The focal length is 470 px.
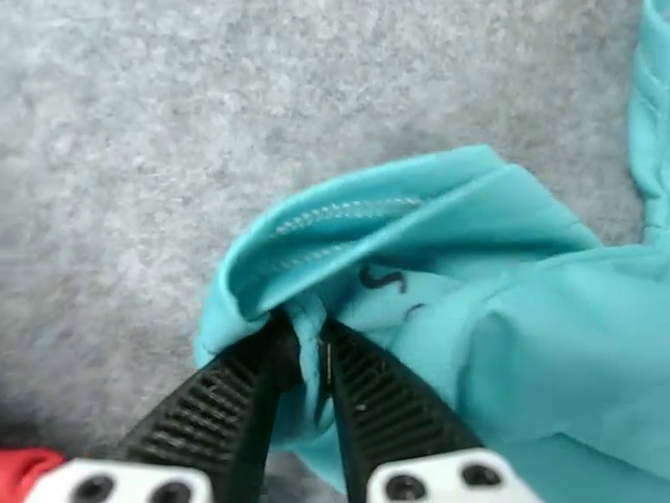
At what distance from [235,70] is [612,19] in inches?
3.85

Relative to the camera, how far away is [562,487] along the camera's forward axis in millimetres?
119

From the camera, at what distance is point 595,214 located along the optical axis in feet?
0.41

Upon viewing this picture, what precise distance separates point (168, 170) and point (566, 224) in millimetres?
101

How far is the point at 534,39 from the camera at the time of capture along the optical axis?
12.3 centimetres

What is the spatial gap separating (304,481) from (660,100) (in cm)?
13.3

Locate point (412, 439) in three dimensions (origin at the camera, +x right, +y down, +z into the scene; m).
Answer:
(0.016, 0.034, 0.084)

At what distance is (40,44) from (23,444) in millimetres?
108

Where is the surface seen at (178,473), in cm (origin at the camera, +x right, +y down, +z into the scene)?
(-2.3, 3.5, 7.4)

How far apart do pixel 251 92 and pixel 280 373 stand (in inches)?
2.83

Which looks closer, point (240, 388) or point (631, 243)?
point (240, 388)

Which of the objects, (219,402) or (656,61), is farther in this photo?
(656,61)

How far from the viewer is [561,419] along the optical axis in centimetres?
11.8

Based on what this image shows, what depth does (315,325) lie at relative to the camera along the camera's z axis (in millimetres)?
120

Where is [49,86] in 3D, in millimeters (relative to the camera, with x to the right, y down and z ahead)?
(-72, -42, 126)

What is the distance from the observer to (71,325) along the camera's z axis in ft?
0.42

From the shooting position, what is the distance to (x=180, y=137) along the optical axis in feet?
0.41

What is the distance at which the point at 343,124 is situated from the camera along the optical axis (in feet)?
0.41

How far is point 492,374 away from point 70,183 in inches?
4.67

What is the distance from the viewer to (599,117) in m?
0.12
